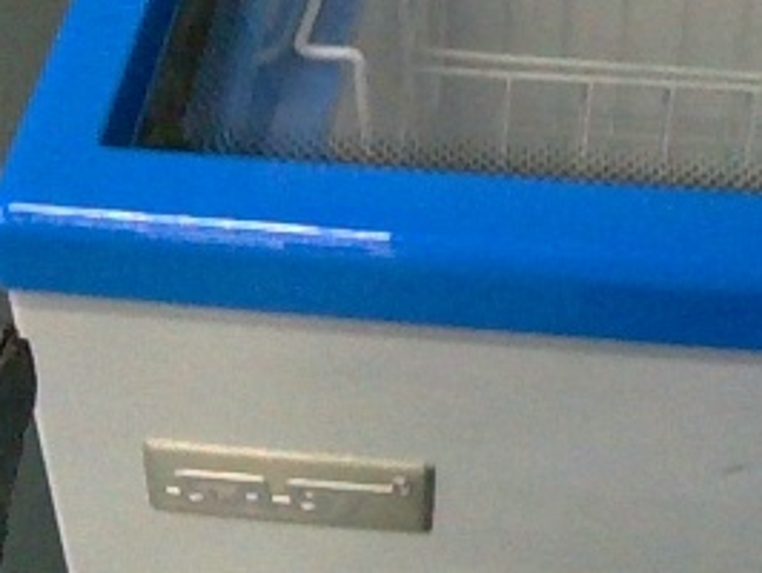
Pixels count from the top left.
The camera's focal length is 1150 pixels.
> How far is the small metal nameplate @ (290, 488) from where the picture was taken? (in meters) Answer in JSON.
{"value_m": 0.281}
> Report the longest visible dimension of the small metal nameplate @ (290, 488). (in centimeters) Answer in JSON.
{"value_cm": 7.0}
